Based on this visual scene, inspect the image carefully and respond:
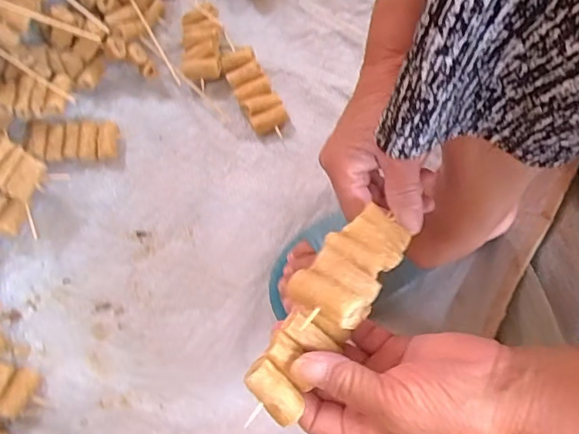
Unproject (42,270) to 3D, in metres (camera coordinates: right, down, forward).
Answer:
(-0.227, 0.049, 0.463)

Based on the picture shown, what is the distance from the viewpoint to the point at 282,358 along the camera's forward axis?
0.942ft

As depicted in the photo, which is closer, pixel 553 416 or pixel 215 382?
pixel 553 416

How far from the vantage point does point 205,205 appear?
0.490 m

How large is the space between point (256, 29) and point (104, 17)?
0.163 meters

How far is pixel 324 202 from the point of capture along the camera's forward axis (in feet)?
1.621

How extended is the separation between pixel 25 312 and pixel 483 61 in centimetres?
42.2

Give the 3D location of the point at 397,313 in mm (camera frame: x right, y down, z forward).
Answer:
(102, 91, 473)

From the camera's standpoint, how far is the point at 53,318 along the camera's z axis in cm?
44.8

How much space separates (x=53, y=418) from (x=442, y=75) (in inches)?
15.62

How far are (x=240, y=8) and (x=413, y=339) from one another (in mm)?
434

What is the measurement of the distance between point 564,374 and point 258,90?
1.241ft

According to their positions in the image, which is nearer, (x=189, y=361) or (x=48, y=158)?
(x=189, y=361)

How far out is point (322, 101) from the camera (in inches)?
21.12

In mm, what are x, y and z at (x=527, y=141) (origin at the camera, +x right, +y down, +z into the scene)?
(126, -40, 265)

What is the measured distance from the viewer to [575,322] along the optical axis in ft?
1.419

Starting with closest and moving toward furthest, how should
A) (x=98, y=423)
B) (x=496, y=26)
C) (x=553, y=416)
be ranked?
(x=496, y=26) < (x=553, y=416) < (x=98, y=423)

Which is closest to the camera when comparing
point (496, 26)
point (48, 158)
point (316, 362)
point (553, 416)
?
point (496, 26)

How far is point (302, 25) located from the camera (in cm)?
56.3

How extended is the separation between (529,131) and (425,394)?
0.145 metres

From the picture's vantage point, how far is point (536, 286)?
0.442 metres

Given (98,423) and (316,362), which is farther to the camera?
(98,423)

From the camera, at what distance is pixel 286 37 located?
567 mm
